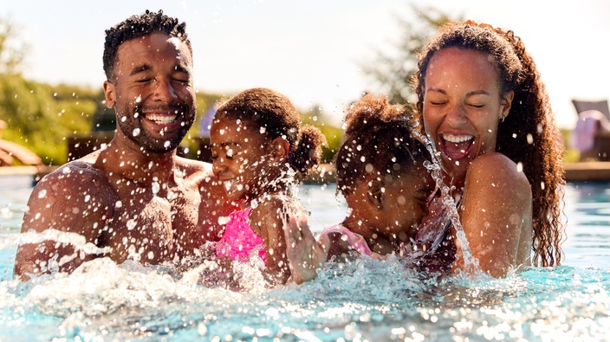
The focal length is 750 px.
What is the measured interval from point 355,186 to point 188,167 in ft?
3.83

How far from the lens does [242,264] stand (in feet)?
12.3

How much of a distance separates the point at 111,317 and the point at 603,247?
5194 millimetres

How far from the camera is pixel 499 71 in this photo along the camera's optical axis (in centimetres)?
368

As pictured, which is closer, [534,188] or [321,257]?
[321,257]

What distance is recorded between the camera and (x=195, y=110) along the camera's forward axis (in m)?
4.01

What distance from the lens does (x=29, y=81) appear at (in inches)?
979

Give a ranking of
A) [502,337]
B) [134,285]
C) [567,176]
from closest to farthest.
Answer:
[502,337], [134,285], [567,176]

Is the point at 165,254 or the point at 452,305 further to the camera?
the point at 165,254

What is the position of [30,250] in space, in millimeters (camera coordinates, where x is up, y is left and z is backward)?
(-364, 1253, -3422)

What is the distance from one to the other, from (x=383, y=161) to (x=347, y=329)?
1236 mm

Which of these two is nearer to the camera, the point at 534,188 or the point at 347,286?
the point at 347,286

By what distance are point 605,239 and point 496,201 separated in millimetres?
4474

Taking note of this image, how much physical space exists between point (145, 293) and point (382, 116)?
1.53 meters

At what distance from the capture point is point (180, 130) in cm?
395

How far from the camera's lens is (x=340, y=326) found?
2714mm

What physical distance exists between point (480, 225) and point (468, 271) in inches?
8.5

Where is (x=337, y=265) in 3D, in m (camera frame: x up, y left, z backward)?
(-0.45, -0.15, -3.56)

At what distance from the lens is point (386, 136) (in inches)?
150

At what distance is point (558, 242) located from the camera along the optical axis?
454cm

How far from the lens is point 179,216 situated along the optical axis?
13.2ft

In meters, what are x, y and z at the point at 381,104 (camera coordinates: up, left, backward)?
(0.35, -0.41, -3.98)

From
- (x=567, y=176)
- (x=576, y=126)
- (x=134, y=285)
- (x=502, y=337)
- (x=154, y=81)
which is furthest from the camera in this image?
(x=576, y=126)
